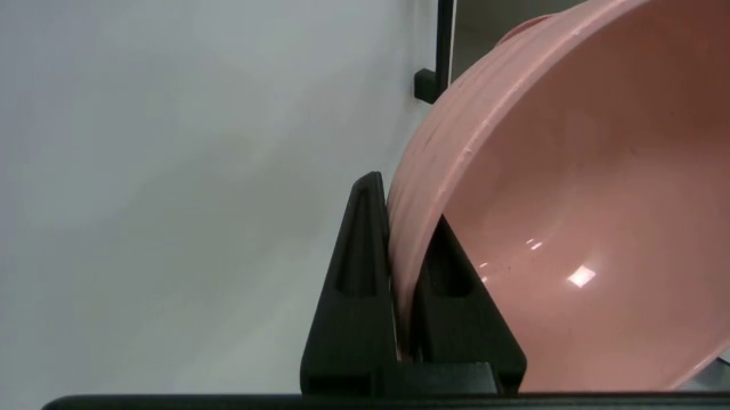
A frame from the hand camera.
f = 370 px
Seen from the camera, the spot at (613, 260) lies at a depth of 6.5 inches.
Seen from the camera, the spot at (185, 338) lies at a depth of 8.9 inches.
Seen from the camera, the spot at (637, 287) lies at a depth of 6.4 inches.
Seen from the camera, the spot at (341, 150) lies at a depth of 9.1 inches.
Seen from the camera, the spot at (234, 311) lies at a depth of 9.7 inches.
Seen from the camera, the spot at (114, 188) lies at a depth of 6.1 inches.
